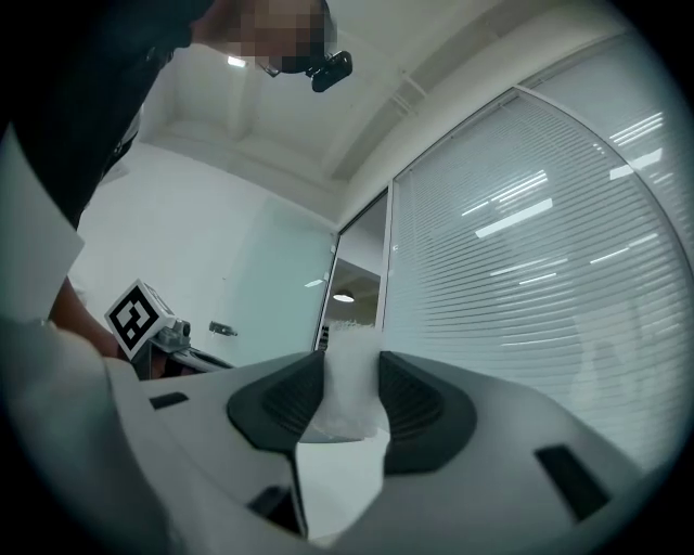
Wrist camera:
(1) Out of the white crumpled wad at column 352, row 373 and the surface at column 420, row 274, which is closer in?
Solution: The white crumpled wad at column 352, row 373
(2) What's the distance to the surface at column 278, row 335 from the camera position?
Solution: Roughly 1.23 metres
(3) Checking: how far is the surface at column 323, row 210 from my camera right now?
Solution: Roughly 2.00 metres
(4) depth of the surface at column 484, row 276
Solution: Roughly 0.43 metres
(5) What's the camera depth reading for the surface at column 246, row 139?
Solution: Roughly 1.60 metres
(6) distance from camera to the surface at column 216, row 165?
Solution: Roughly 1.35 metres
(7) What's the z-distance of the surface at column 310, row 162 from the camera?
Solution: Roughly 2.09 metres
